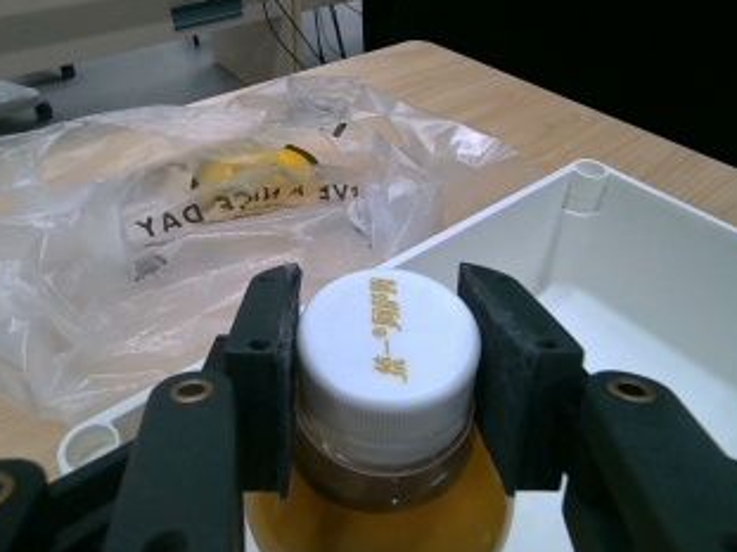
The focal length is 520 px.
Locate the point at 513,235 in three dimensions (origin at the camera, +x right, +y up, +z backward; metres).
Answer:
(0.076, 0.021, -0.280)

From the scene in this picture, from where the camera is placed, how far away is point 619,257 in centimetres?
30.3

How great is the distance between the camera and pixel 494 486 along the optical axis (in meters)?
0.09

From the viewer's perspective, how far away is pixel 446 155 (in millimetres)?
323

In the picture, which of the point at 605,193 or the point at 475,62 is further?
the point at 475,62

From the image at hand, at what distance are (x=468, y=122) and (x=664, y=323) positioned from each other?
27.5 cm

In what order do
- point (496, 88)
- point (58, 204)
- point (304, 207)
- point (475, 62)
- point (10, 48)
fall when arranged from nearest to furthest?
1. point (58, 204)
2. point (304, 207)
3. point (496, 88)
4. point (475, 62)
5. point (10, 48)

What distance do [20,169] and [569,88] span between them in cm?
136.6

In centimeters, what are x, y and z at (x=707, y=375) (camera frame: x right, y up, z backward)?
(18.0, -5.3, -28.8)

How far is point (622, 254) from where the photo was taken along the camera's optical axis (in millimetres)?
302

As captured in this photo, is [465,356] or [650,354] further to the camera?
[650,354]

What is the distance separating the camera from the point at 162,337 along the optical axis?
187mm

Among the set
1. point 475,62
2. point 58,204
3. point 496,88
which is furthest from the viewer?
point 475,62

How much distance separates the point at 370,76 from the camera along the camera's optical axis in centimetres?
56.6

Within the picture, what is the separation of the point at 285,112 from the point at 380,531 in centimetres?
29.8

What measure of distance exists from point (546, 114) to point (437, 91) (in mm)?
111

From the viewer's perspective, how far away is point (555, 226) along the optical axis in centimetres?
30.8

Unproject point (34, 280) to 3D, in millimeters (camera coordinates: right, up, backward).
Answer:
(-147, -2, -213)

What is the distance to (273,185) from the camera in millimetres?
354

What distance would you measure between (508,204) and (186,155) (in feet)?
0.68

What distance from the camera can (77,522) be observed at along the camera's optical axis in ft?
0.20

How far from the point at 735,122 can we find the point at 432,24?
0.79 metres

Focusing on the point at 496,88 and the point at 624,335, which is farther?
the point at 496,88
